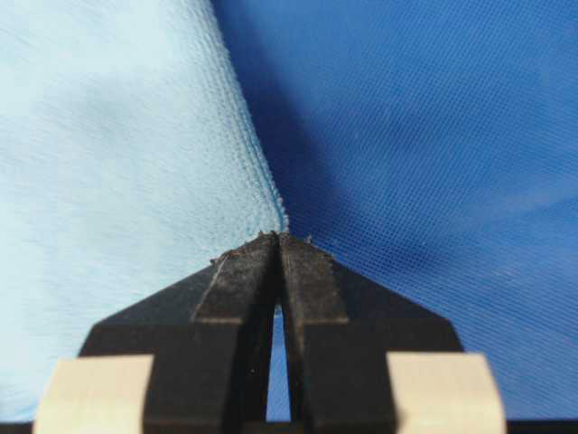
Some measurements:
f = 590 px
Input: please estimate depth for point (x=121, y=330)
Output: approx. 8.1 cm
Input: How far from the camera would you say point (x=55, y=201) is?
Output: approx. 18.3 cm
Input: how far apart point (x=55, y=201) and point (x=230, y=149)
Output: approx. 5.7 cm
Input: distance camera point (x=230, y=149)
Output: approx. 18.0 cm
